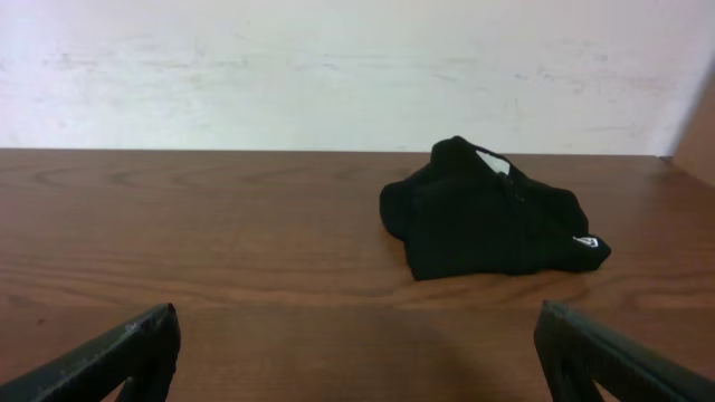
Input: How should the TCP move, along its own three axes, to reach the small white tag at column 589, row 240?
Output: right 8.8in, down 4.2in and forward 8.9in
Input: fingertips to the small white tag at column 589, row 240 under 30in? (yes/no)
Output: yes
